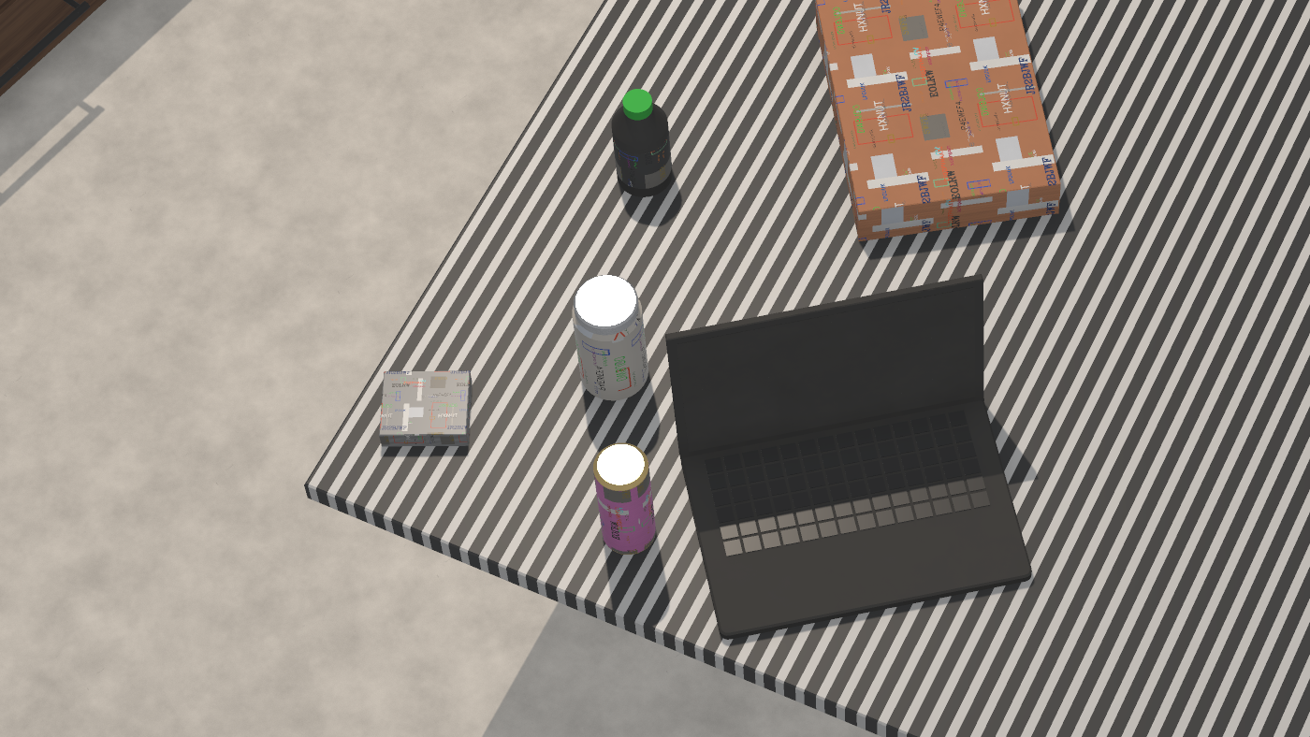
Input: What's the camera's distance to the bottle at x=641, y=145? Answer in feet. No need to be exact. Write numbers in words.
Output: twelve feet
Input: what depth is the laptop at x=844, y=457 at
Answer in feet. No need to be exact. Write numbers in words.
Output: eleven feet
Input: How much farther into the scene does point x=310, y=662 lie than point x=617, y=398? Answer in feet. No need to be exact. Write numbers in words.
Output: two feet
